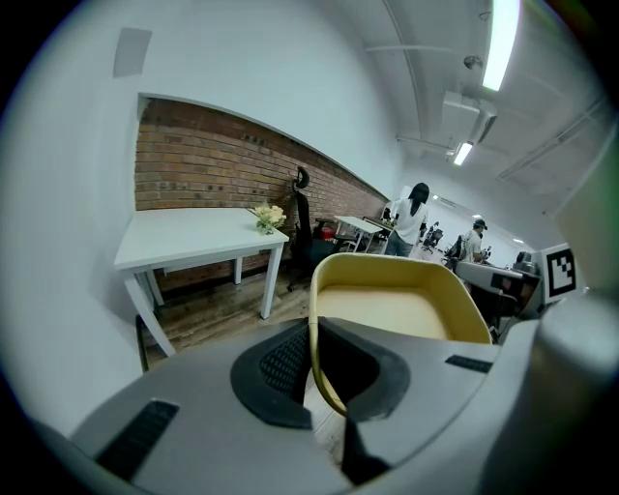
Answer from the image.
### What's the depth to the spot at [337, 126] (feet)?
4.2

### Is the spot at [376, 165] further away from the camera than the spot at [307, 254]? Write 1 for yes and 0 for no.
1

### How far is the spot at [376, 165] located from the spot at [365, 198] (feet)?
2.4

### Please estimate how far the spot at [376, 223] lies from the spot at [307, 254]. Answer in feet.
8.2

